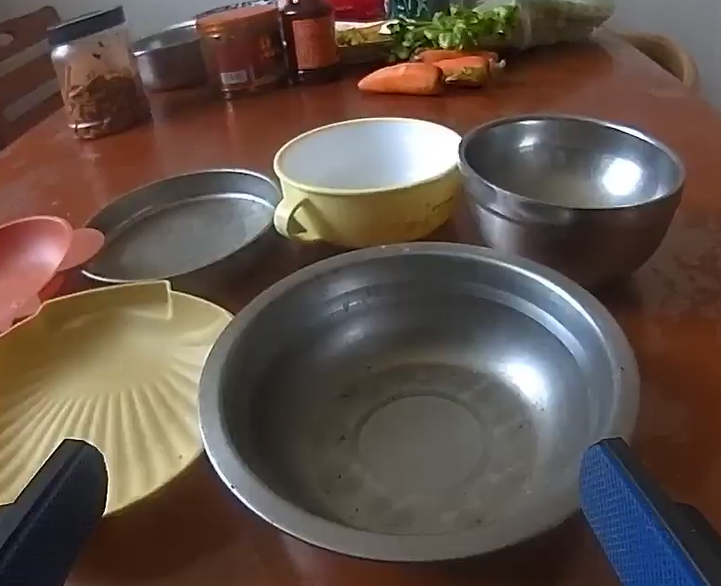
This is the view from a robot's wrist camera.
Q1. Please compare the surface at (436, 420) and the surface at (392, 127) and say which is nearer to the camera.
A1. That would be the surface at (436, 420).

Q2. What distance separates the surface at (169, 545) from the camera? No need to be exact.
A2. The surface at (169, 545) sits about 18 cm away.

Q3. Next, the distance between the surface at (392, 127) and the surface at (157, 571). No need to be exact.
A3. Close to 30 cm.

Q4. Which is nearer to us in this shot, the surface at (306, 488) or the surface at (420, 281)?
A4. The surface at (306, 488), by the look of it.

